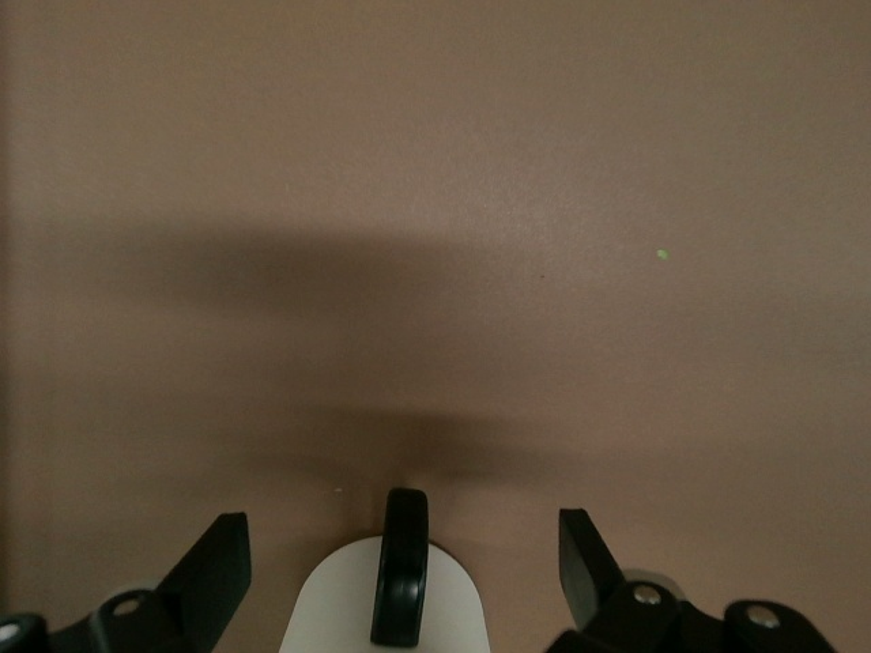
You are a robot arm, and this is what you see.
Question: Sideways move to line up with the white mug near (x=347, y=604), please.
A. left by 2.4 cm B. right by 2.4 cm
Answer: A.

Question: If the hand keeps moving straight where it points, how far until the fingertips are level with the white mug near (x=347, y=604)?
A. 4.6 cm B. 3.1 cm C. 2.1 cm
Answer: B.

